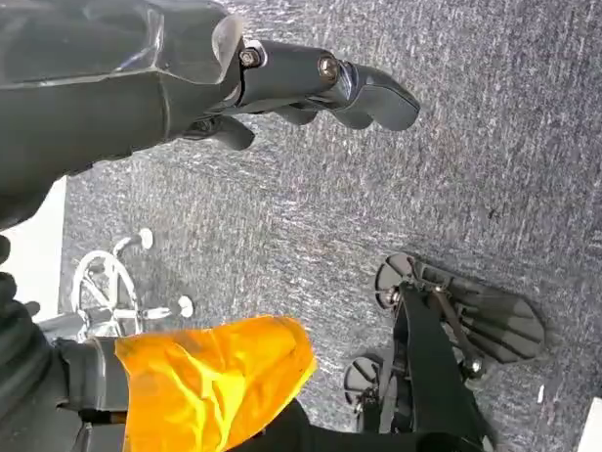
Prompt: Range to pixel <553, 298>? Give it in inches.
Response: Roughly 19.2 inches

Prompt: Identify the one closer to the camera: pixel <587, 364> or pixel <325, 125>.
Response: Pixel <587, 364>

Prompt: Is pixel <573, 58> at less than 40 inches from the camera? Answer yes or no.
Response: Yes

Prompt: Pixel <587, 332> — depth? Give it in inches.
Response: Roughly 18.5 inches

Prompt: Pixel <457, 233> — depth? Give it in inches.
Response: Roughly 21.6 inches

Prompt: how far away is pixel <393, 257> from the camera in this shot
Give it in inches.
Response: Roughly 23.3 inches

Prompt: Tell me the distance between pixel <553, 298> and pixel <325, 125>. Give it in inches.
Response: Roughly 15.4 inches

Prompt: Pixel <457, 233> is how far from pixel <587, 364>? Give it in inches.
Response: Roughly 8.2 inches

